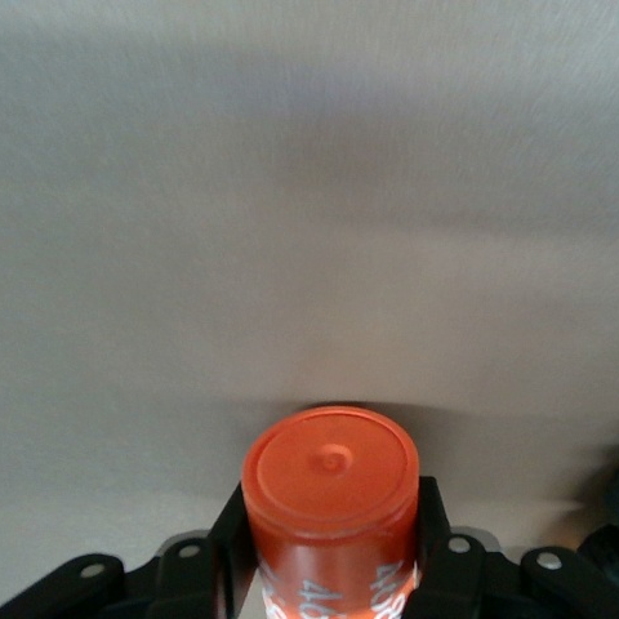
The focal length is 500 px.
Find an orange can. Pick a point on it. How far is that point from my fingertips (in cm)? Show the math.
Where the fingertips would meet: pixel (338, 504), depth ≈ 16.4 cm
Orange can: pixel (330, 473), depth ≈ 12.1 cm
Ahead = object depth - fingertip depth = 12.1 - 16.4 = -4.3 cm
Right of the fingertips ≈ 0.1 cm
Down from the fingertips ≈ -2.4 cm
Distance = √(ahead² + right² + down²) = √((-4.3)² + 0.1² + (-2.4)²) = 4.9 cm
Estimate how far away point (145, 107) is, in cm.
11.1
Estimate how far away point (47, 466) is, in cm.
16.0
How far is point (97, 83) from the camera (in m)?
0.108
